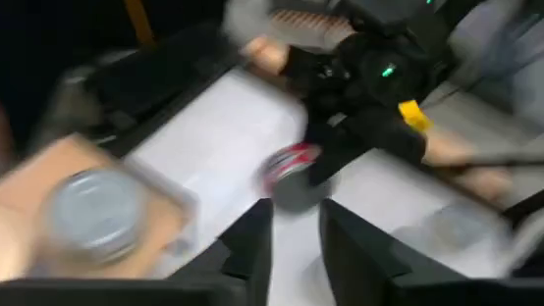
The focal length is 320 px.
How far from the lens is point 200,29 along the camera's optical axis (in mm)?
1370

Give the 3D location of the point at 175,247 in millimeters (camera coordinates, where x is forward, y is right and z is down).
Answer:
(503, -156, 153)

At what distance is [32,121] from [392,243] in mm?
1755

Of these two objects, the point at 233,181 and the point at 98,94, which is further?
the point at 98,94

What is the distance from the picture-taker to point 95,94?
41.90 inches

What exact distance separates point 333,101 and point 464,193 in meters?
0.596

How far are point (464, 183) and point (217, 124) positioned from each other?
59.5cm

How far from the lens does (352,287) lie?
7.6 cm

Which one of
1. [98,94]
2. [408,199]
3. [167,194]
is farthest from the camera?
[98,94]

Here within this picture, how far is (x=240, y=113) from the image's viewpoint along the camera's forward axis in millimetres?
723

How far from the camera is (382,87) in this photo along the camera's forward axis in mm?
287

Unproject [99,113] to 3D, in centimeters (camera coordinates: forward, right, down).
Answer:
(113.9, -62.7, -14.4)

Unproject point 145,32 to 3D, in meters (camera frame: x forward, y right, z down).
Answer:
(1.471, -0.587, -0.558)

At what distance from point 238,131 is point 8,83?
1.110 metres

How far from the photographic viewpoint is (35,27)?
4.326 ft

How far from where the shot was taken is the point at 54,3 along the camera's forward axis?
4.619ft

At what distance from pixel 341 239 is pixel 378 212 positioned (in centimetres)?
61.3

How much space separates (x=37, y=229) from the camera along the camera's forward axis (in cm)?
33.1

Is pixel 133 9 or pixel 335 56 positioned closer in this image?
pixel 335 56

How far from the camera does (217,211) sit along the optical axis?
562mm

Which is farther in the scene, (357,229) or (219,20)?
(219,20)

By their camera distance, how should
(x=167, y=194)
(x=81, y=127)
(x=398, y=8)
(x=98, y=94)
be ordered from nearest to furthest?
(x=398, y=8)
(x=167, y=194)
(x=98, y=94)
(x=81, y=127)

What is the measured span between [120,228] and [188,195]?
10.53 inches
